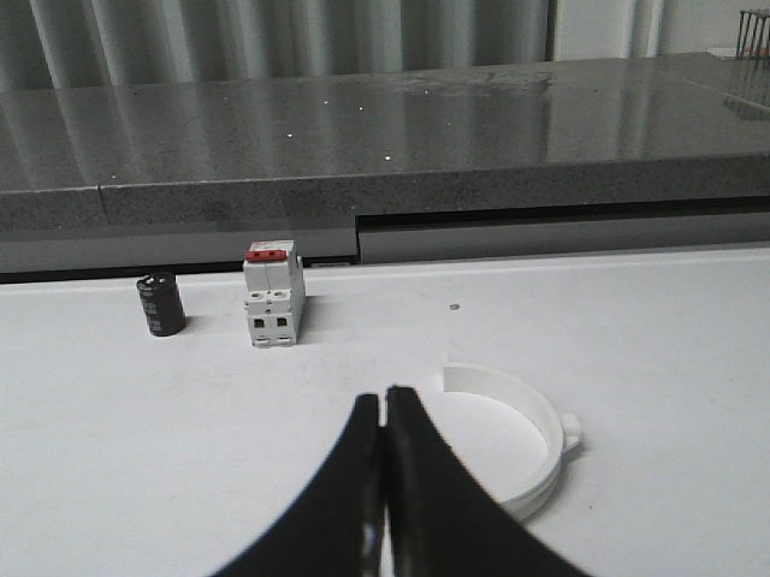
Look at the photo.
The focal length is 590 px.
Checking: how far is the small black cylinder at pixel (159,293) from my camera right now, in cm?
47.6
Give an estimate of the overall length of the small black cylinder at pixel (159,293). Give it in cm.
5.3
